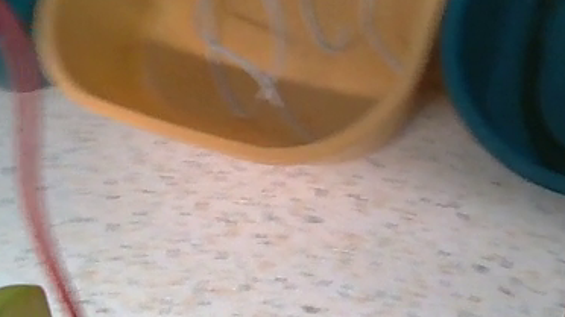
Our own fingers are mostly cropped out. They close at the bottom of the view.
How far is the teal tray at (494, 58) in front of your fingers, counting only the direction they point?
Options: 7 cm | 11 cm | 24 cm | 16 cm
16 cm

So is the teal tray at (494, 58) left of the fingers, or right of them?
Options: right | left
right

